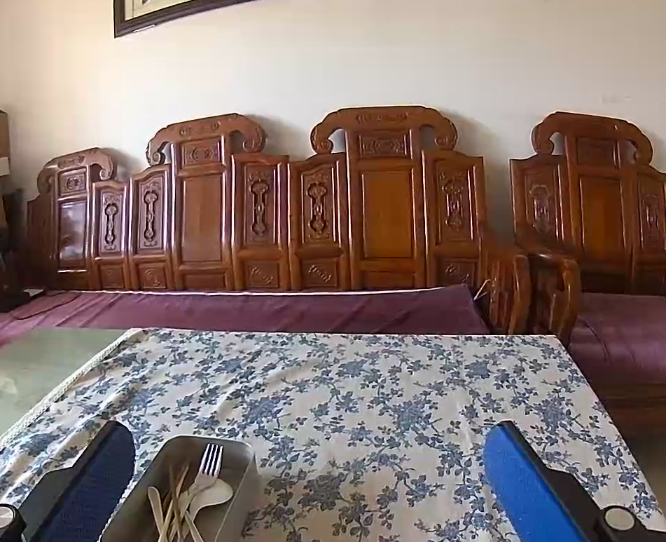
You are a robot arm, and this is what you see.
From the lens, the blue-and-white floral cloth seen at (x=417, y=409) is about 63.1 centimeters away.
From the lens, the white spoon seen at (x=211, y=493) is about 43.9 centimeters away.
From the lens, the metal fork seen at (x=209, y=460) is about 47.2 centimeters away.
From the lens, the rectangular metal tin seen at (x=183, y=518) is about 40.7 centimeters away.
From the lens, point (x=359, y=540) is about 39.8 centimeters away.
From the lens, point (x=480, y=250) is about 145.9 centimeters away.
